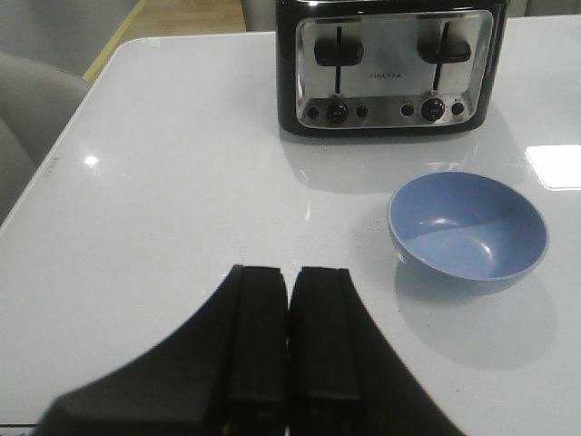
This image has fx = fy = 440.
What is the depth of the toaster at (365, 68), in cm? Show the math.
True size ≈ 25.1 cm
Edges: (277, 68), (496, 68)
Apparent size = 496 − 277 = 219 px
Depth = focal length × true size / apparent size = 440 × 25.1 / 219 = 50.4 cm
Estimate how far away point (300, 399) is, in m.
0.07
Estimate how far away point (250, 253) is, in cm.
45.6
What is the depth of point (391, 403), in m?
0.07
